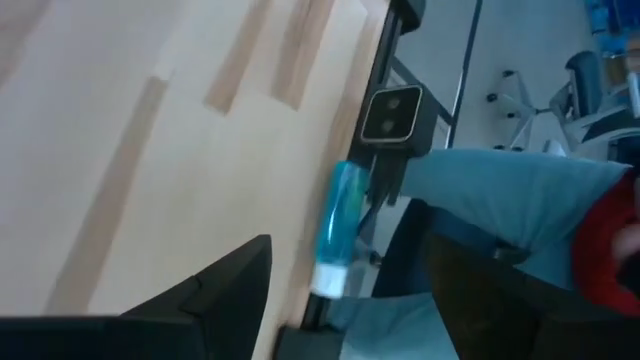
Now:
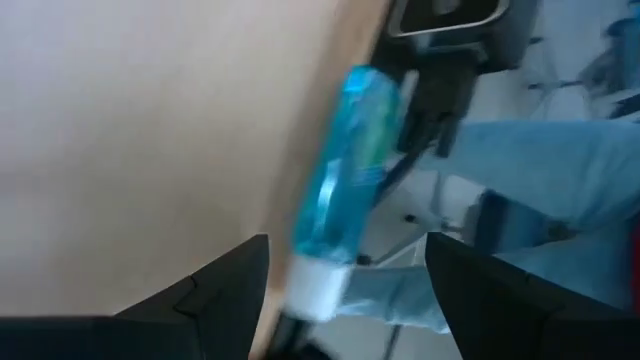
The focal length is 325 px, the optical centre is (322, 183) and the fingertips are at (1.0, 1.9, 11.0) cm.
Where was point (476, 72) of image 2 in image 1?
[406, 158]
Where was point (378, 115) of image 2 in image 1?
[354, 186]
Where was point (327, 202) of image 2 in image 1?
[330, 233]
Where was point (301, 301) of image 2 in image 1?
[321, 286]
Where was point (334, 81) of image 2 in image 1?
[332, 163]
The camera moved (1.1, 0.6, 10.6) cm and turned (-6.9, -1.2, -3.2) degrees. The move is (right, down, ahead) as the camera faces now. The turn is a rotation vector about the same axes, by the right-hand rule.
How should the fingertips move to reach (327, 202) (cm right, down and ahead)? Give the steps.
Same point in image 1: (330, 233)
Lens distortion: small
Without the rotation = (330, 233) rotated by (6.9, 1.2, 3.2) degrees = (335, 194)
Disparity in x = 335 − 327 = 8 px, too small to triangulate
Depth by eye ≈ 11.4 cm
Right of the camera = (x − centre x) × depth ÷ focal length = (327 − 322) × 11.4 ÷ 325 = 0.2 cm
Down from the camera = (y − centre y) × depth ÷ focal length = (202 − 183) × 11.4 ÷ 325 = 0.7 cm
Offset = (right, down, depth) − fingertips = (0.2, 0.7, 11.4) − (1.0, 1.9, 11.0) = (-0.8, -1.2, 0.4) cm
Would closing now pinch that exact spot? maybe
